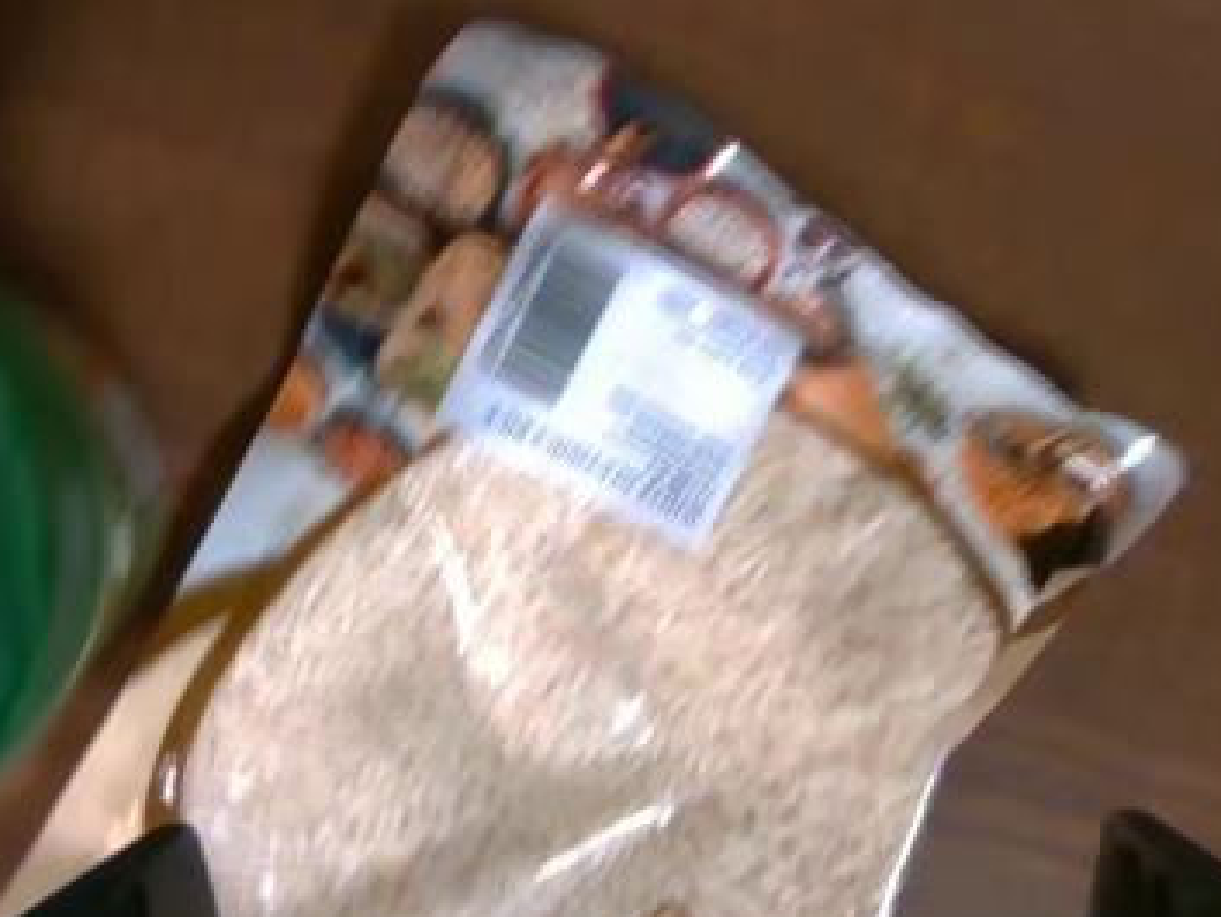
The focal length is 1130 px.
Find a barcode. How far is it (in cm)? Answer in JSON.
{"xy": [575, 278], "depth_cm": 18.0}
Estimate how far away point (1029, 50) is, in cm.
22.4
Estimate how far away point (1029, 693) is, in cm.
23.2
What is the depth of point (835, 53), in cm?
21.1
